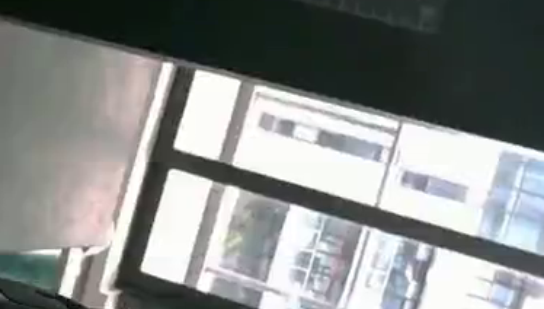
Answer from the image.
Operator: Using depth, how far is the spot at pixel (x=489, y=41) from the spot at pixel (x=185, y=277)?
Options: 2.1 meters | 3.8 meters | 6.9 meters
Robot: 2.1 meters
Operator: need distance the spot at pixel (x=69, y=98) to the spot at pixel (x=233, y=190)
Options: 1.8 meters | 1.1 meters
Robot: 1.8 meters
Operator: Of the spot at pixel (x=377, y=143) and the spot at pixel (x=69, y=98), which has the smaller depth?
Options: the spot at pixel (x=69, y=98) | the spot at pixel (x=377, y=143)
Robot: the spot at pixel (x=69, y=98)
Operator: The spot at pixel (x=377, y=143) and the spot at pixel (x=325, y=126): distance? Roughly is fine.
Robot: 0.2 meters.
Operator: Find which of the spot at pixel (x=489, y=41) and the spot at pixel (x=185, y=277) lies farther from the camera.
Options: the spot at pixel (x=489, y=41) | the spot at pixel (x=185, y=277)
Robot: the spot at pixel (x=185, y=277)
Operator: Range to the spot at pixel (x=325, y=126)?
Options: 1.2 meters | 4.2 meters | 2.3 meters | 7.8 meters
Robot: 2.3 meters
